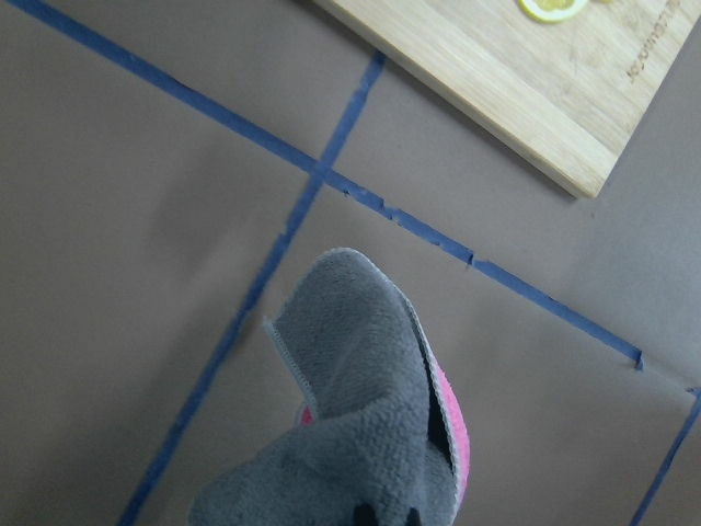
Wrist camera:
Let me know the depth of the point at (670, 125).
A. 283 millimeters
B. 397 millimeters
B
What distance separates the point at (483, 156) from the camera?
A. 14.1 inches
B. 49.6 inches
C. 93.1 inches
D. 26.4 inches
A
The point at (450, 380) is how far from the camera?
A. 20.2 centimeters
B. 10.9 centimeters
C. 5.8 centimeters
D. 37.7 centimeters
D
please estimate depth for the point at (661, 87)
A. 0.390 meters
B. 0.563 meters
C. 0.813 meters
A
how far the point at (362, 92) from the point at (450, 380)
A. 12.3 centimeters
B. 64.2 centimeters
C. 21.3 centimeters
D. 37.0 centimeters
C
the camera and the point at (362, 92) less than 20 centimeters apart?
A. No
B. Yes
A
